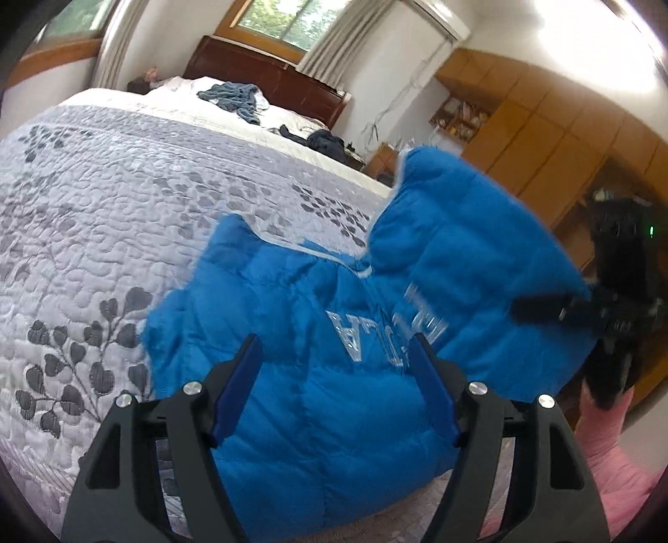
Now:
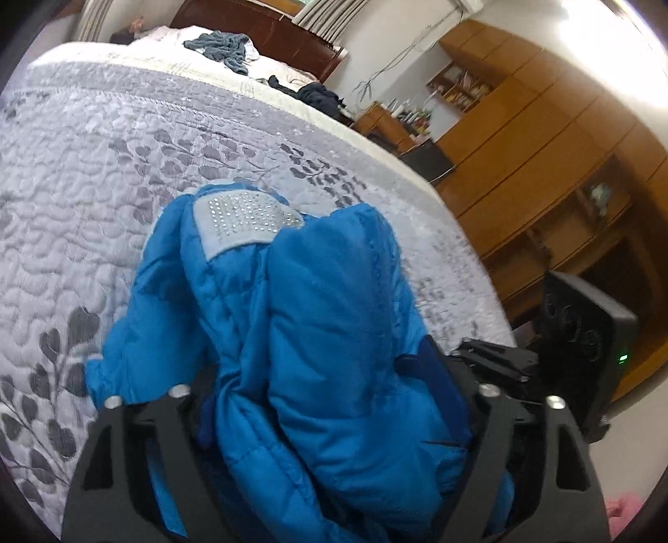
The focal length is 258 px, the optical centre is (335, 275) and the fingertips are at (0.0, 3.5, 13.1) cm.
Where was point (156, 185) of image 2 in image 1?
[194, 213]
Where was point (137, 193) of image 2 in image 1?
[180, 217]
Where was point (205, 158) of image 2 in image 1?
[231, 195]
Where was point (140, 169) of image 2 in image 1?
[181, 201]
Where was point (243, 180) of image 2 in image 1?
[262, 212]
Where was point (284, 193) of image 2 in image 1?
[296, 223]
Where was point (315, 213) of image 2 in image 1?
[323, 239]
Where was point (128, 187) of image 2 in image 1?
[173, 212]
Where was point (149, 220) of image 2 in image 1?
[191, 237]
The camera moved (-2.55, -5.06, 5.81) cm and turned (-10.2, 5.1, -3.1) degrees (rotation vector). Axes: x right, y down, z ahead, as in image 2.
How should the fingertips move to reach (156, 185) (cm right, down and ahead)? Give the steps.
Match in image 1: (194, 213)
Lens distortion: too large to triangulate
Depth by eye: about 19.0 cm
Right of the camera: about -17.1 cm
Down from the camera: about -8.6 cm
Offset = (right, down, depth) - fingertips = (-17.1, -8.6, 19.0) - (0.0, 3.5, 13.1) = (-17.1, -12.1, 5.9) cm
Is that point where the fingertips would close? no
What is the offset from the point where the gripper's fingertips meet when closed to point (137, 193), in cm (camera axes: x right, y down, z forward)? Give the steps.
Match in image 1: (180, 217)
Lens distortion: too large to triangulate
Depth by eye: about 17.2 cm
Right of the camera: about -17.9 cm
Down from the camera: about -7.4 cm
Offset = (right, down, depth) - fingertips = (-17.9, -7.4, 17.2) - (0.0, 3.5, 13.1) = (-17.9, -10.9, 4.1) cm
Is that point where the fingertips would close? no
